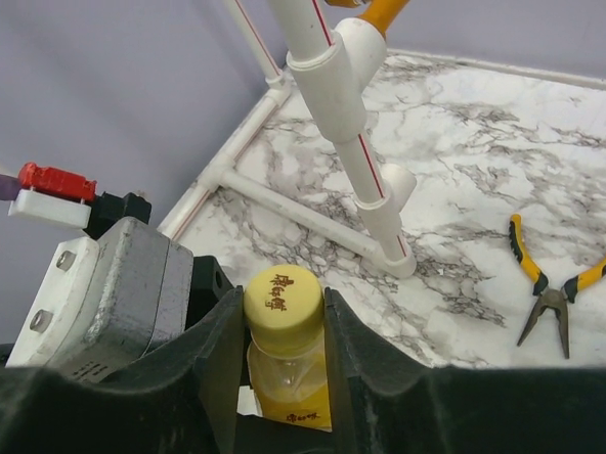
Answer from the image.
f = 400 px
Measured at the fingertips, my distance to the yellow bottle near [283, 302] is 11 mm.
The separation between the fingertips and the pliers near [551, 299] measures 365 mm.
